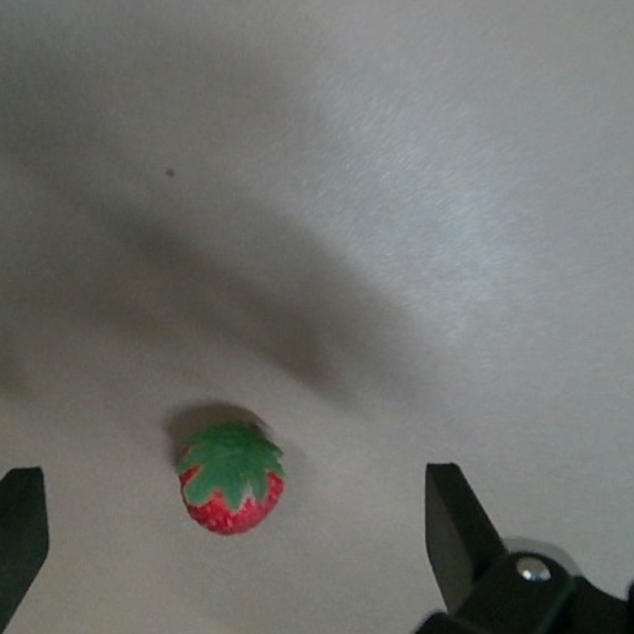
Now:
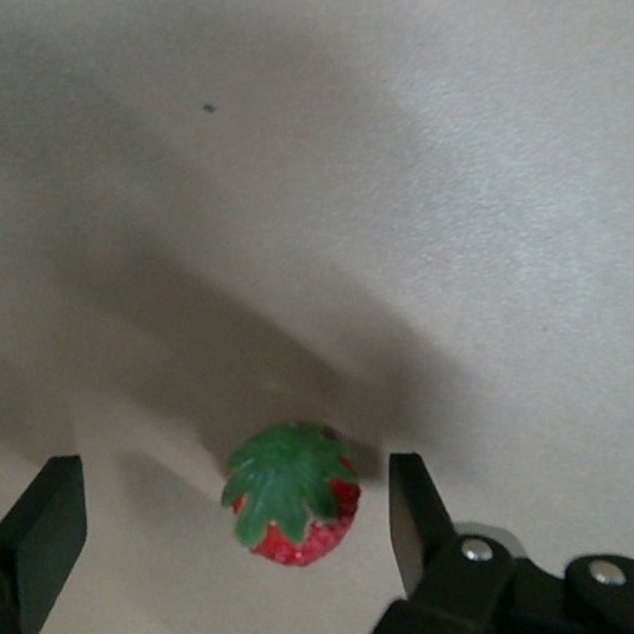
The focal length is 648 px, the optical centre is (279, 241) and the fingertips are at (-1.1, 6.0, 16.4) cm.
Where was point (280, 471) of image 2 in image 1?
[221, 458]
